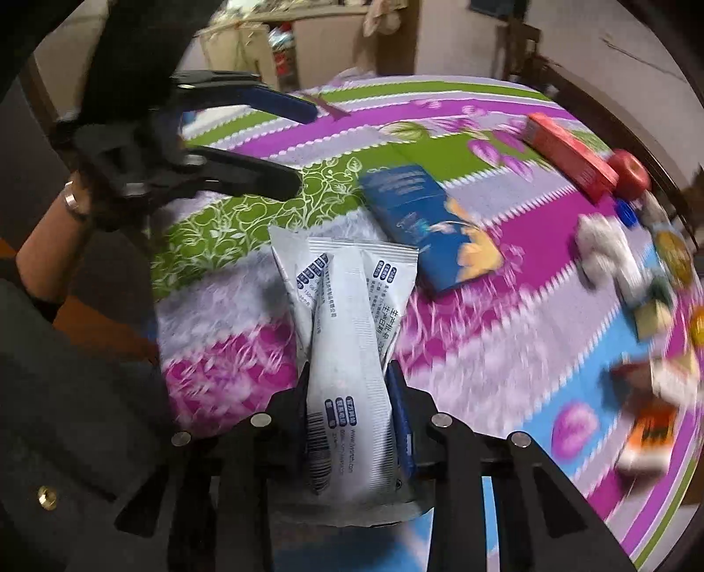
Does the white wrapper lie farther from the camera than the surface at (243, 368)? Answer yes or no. No
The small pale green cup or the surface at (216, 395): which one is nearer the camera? The camera can't see the small pale green cup from here.
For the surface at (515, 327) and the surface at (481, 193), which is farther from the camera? The surface at (481, 193)
